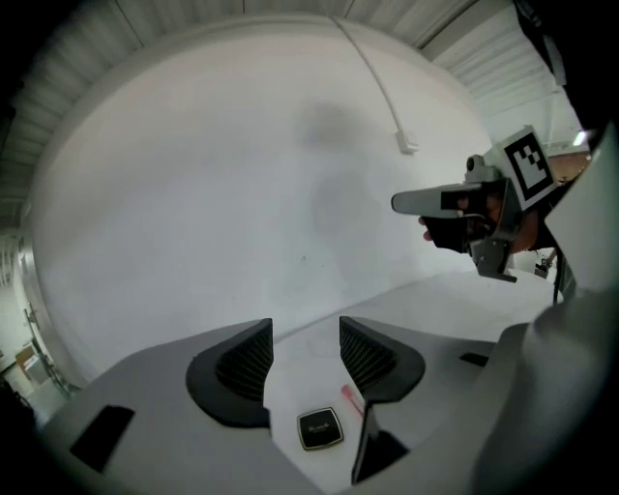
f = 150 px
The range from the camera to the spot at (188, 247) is 37.6 cm.
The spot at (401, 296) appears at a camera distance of 49.8 cm.
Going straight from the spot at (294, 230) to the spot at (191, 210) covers 32.1 cm.
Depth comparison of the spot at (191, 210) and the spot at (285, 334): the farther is the spot at (285, 334).
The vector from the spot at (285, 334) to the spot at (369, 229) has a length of 47.4 cm.
